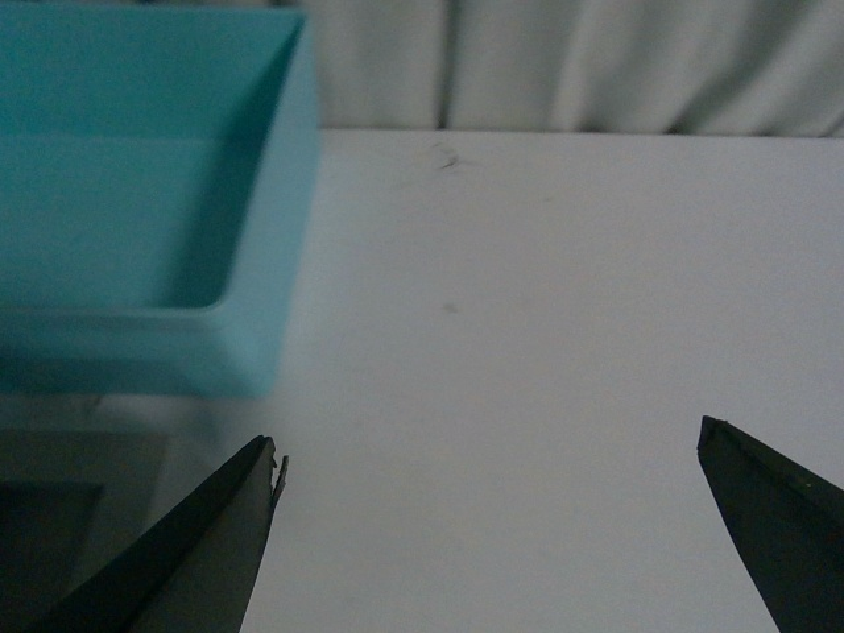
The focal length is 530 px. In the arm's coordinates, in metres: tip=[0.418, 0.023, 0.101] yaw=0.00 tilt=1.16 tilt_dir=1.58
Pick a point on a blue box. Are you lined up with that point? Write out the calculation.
Blue box: at (153, 276)
Going straight down, the gripper lands at: (436, 601)
Gap right in the image ≈ -0.189 m
Gap up in the image ≈ 0.189 m
Image right, in the arm's axes = (cos(yaw), sin(yaw)) = (cos(0.00), sin(0.00)) = (1.000, 0.000)
Image up, in the arm's axes = (-sin(yaw), cos(yaw)) = (0.000, 1.000)
Move = gap right · image right + gap up · image up = -0.189 · (1.000, 0.000) + 0.189 · (0.000, 1.000) = (-0.189, 0.189) m
Target = tip + move = (0.418, 0.023) + (-0.189, 0.189) = (0.229, 0.212) m
Length of the move = √((-0.189)² + 0.189²) = 0.267 m
Lined up (within 0.02 m)? 0.267 ≥ 0.02, so no
